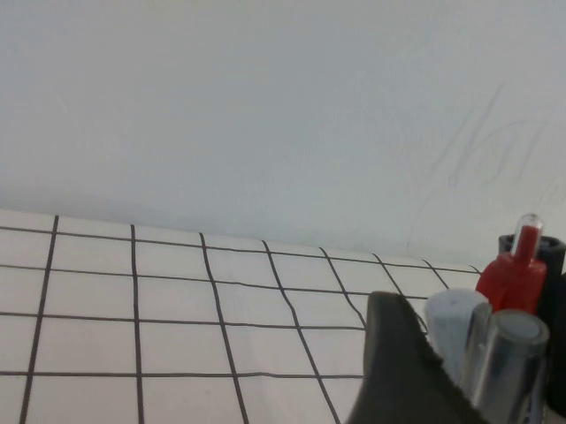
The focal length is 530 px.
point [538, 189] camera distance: 46 cm.
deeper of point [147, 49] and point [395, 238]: Point [395, 238].
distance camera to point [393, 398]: 7 cm.
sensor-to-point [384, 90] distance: 38 cm.
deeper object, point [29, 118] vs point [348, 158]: Point [348, 158].
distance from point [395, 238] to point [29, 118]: 29 cm.
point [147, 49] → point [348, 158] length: 16 cm.
